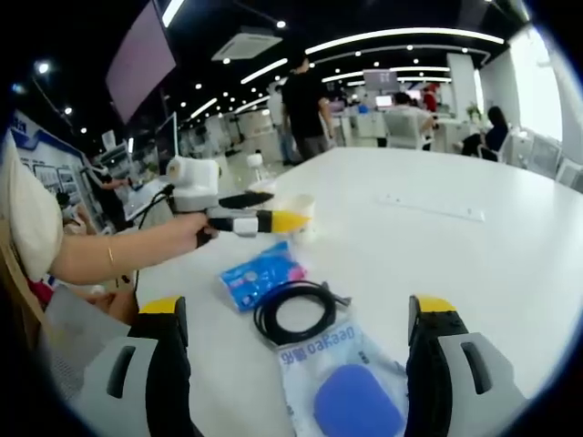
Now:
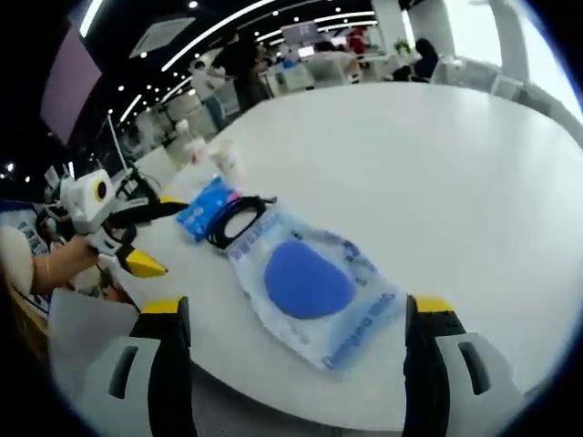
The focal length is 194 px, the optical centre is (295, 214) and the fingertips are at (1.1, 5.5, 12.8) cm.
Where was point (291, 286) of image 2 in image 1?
[344, 416]
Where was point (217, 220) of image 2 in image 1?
[271, 298]
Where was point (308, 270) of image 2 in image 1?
[366, 404]
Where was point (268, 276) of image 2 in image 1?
[320, 398]
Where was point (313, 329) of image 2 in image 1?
out of view
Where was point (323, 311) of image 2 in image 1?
out of view
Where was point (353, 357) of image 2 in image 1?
out of view
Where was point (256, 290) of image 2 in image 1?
[302, 407]
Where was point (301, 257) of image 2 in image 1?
[363, 385]
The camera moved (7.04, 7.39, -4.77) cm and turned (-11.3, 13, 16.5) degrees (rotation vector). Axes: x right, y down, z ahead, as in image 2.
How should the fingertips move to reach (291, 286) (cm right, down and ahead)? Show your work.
Same point in image 1: (344, 416)
Lens distortion: too large to triangulate
Depth ≈ 19.6 cm
Right of the camera ≈ -0.4 cm
Down from the camera ≈ 7.6 cm
Offset = (right, down, depth) - fingertips = (-0.4, 7.6, 19.6) - (1.1, 5.5, 12.8) = (-1.5, 2.1, 6.8) cm
Between the fingers? no
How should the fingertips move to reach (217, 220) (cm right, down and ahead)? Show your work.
Same point in image 1: (271, 298)
Lens distortion: too large to triangulate
Depth ≈ 32.2 cm
Right of the camera ≈ -13.8 cm
Down from the camera ≈ 1.1 cm
Offset = (right, down, depth) - fingertips = (-13.8, 1.1, 32.2) - (1.1, 5.5, 12.8) = (-14.9, -4.4, 19.4) cm
Between the fingers? no
